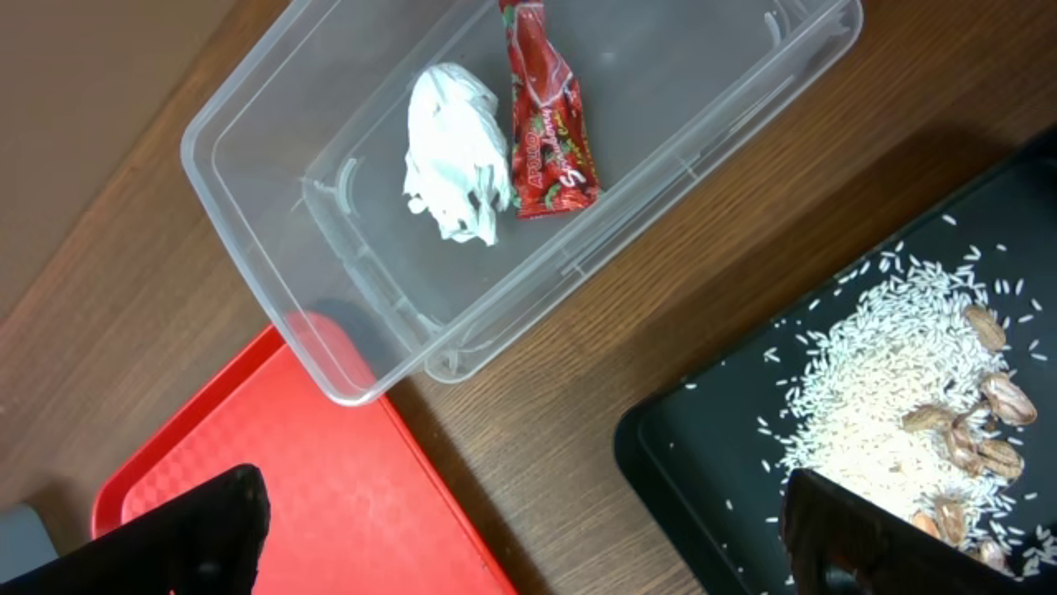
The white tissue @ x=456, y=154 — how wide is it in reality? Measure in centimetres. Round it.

6 centimetres

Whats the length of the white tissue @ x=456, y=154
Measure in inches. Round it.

4 inches

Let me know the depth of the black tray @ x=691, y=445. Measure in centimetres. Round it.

31 centimetres

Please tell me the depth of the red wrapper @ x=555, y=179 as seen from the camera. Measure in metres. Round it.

0.31 metres

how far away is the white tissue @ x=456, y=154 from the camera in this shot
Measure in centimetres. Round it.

32 centimetres

